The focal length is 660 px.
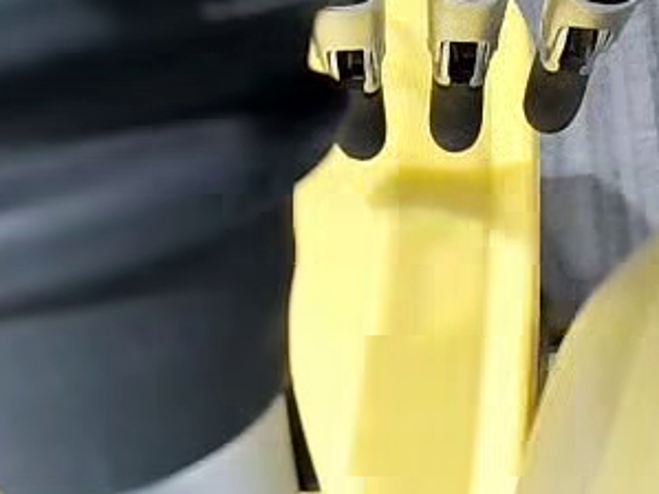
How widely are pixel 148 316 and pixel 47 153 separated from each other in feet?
0.046

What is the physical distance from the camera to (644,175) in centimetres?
55.8

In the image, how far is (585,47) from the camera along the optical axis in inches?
5.13

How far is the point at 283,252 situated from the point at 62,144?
0.067 feet

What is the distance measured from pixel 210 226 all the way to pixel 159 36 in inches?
0.57

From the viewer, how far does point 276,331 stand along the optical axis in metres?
0.062

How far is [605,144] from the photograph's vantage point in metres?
0.585

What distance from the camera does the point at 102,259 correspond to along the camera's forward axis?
0.050 m

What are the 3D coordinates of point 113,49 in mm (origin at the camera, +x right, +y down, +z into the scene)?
(-14, -13, 44)

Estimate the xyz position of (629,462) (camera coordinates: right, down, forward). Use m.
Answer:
(0.044, 0.032, 0.097)

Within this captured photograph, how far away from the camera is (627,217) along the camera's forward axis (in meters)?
0.557

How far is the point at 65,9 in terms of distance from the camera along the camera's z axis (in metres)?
0.042

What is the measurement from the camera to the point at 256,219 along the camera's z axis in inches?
2.18

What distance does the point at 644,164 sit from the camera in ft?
1.839

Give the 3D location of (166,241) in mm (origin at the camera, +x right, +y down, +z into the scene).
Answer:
(-12, -1, 51)

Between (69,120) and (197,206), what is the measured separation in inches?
0.41

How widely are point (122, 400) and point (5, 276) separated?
0.013 m
